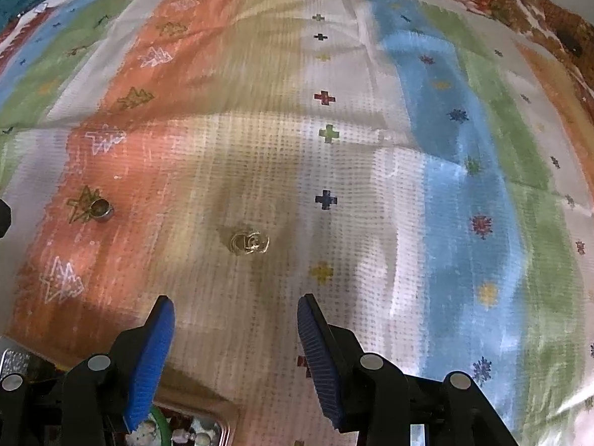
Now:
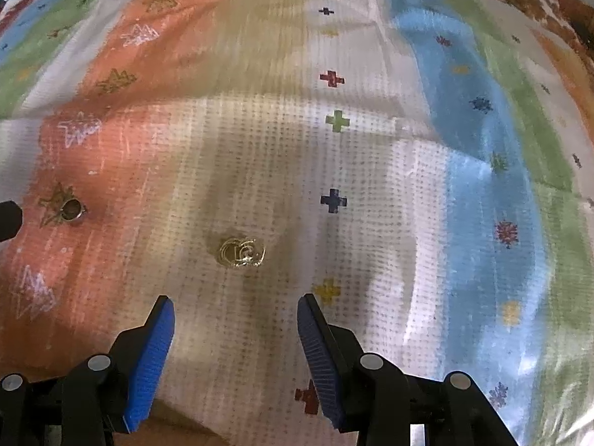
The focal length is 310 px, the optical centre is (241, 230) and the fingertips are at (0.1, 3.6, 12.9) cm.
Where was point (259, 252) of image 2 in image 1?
[264, 241]
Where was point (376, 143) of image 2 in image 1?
[361, 151]
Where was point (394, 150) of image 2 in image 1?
[376, 157]
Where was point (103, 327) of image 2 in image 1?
[128, 307]
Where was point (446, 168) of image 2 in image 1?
[423, 171]
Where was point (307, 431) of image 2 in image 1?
[308, 393]
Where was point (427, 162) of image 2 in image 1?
[406, 166]
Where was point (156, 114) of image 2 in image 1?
[175, 128]
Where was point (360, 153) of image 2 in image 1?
[348, 160]
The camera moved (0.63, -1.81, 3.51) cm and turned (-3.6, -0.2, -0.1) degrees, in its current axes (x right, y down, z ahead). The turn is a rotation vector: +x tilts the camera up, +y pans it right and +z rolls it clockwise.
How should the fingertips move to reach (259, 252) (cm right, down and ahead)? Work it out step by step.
Same point in image 1: (264, 241)
Lens distortion: small
Corrected for the turn = (264, 241) rotated by (3.6, 0.2, 0.1) degrees = (265, 222)
Parallax in y = 222 - 252 = -30 px
Pixels from centre = 222 - 230 = -8 px
Depth = (focal length × move down - pixels from centre × move ahead) / parallax = (310 × (-1.81) - (-8) × 3.51) / (-30) = (-561.1 - (-28.08)) / (-30) = -533.02 / (-30) = 17.8 cm
Right of the camera = (x - centre x) × depth / focal length = (259 - 241) × 17.8 / 310 = 1.0 cm
Down from the camera = (y - centre y) × depth / focal length = (252 - 230) × 17.8 / 310 = 1.3 cm
From the fingertips = (right, down, depth) - fingertips = (1.0, 1.3, 17.8) - (0.1, 3.6, 12.9) = (0.9, -2.3, 4.9) cm
Is that point where the fingertips would close? no
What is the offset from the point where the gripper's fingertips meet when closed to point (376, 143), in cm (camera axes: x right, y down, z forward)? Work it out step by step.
Same point in image 1: (361, 151)
Lens distortion: too large to triangulate
Depth ≈ 18.7 cm
Right of the camera ≈ 9.0 cm
Down from the camera ≈ -5.8 cm
From the fingertips = (right, down, depth) - fingertips = (9.0, -5.8, 18.7) - (0.1, 3.6, 12.9) = (8.9, -9.4, 5.8) cm
Is that point where the fingertips would close? no
